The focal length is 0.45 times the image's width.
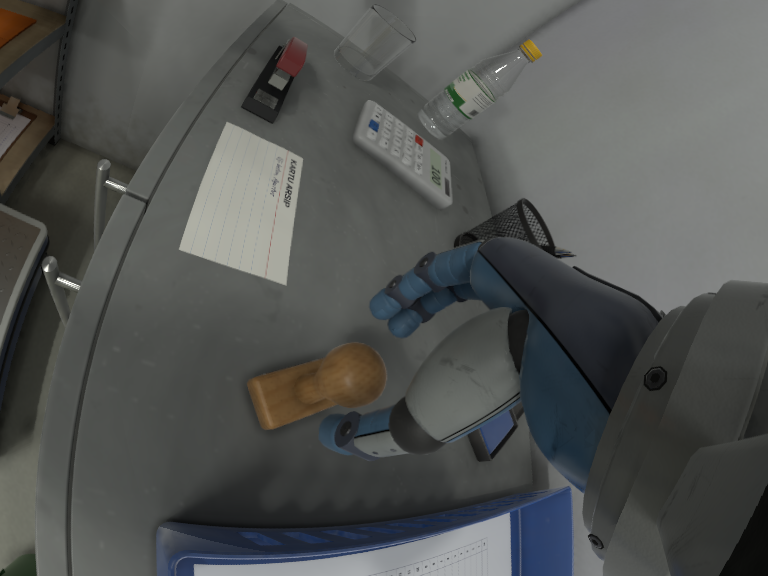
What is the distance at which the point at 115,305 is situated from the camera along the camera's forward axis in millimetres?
145

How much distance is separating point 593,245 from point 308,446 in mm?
403

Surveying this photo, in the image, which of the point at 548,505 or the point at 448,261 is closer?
the point at 448,261

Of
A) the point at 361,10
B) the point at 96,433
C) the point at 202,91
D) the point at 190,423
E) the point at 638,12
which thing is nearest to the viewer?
the point at 96,433

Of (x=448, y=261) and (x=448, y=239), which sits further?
(x=448, y=239)

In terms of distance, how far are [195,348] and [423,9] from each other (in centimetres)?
77.5

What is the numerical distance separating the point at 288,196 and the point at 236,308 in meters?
0.10

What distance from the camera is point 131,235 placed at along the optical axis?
0.543ft

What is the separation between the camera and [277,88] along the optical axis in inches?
11.34

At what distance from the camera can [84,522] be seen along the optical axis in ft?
0.30

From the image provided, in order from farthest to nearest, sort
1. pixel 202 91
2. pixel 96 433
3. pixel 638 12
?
pixel 638 12 → pixel 202 91 → pixel 96 433

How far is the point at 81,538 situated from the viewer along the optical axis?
3.38 inches

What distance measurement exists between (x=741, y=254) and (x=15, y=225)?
128.4 cm

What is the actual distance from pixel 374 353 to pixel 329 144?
241 millimetres

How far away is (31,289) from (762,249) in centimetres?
131.0

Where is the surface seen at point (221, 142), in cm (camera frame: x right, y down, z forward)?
(-12.4, -11.1, 23.0)

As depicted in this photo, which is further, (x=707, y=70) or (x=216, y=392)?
(x=707, y=70)

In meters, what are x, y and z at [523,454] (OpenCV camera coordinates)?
(0.162, 0.193, 0.349)

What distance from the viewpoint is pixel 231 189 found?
223 millimetres

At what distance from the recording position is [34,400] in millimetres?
514

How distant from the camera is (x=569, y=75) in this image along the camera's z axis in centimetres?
49.0

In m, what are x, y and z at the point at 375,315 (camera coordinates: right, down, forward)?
(-0.004, 0.014, 0.171)

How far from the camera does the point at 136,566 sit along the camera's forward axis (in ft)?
0.32
